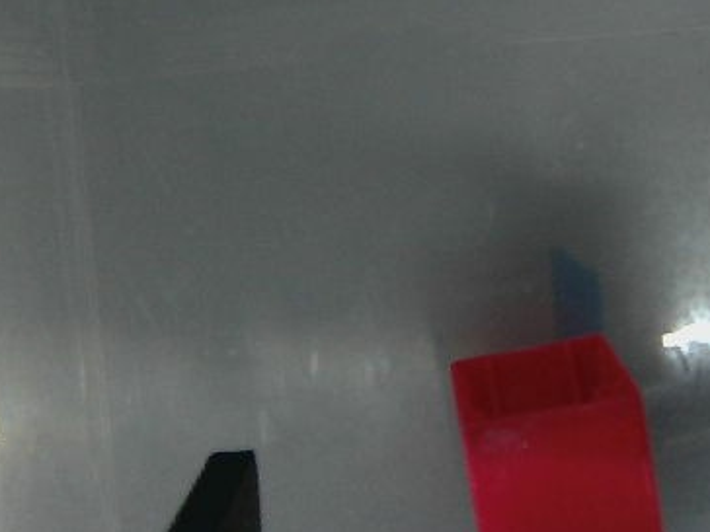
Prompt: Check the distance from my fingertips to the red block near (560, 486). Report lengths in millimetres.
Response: 9 millimetres

